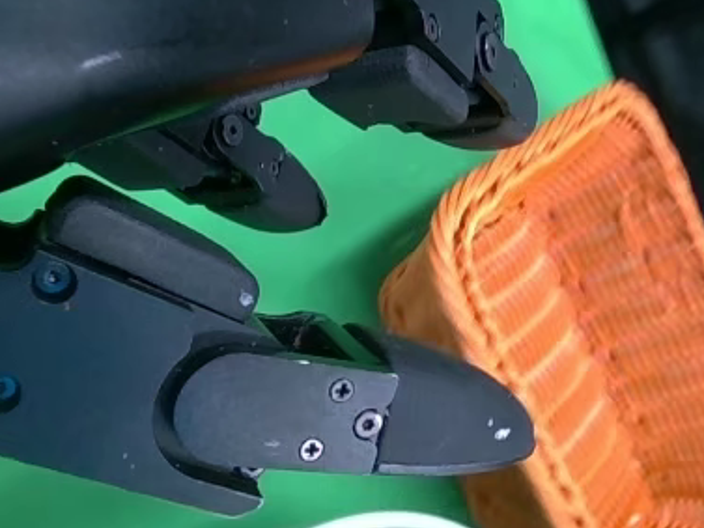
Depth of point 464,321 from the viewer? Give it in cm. Approx. 26.7 cm
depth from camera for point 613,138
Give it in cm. Approx. 38.8 cm
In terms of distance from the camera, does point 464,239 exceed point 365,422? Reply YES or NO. YES
